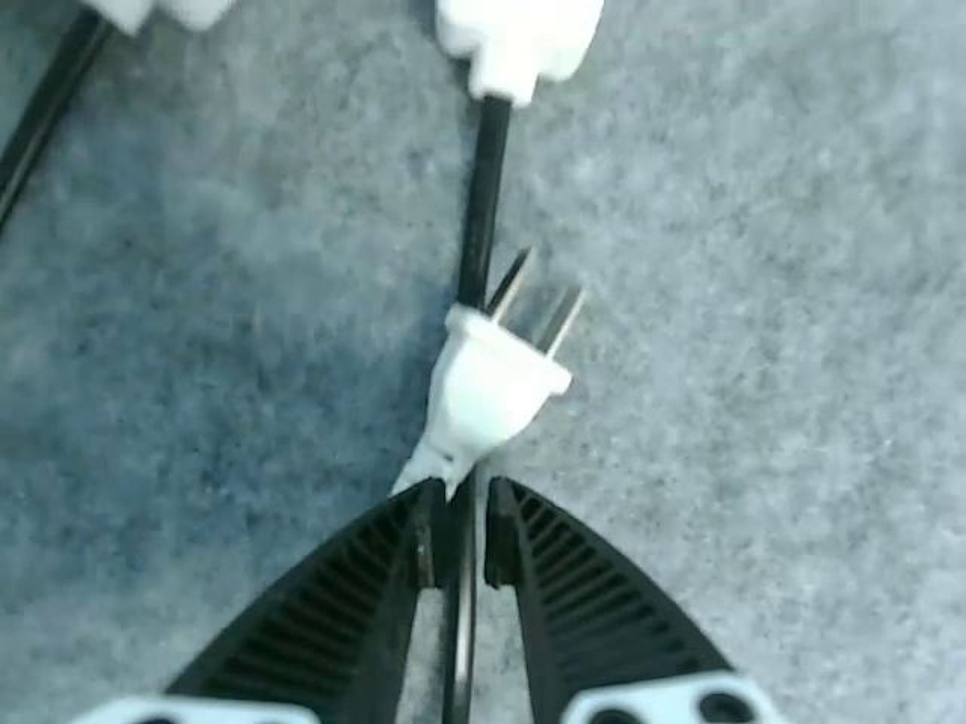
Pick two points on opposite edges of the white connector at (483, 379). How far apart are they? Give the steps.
Actual size ~ 2.1 cm
Edges: (436, 364), (547, 399)
Apparent size = sqrt((547 - 436)**2 + (399 - 364)**2) = 116 px
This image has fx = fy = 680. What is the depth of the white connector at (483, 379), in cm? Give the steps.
Depth = focal length * actual size / apparent size = 680 * 2.1 / 116 = 12.3 cm
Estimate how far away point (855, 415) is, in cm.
13.8
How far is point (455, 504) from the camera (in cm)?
12.8
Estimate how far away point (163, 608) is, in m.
0.13
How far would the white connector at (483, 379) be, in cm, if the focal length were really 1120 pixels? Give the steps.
Depth = focal length * actual size / apparent size = 1120 * 2.1 / 116 = 20.3 cm
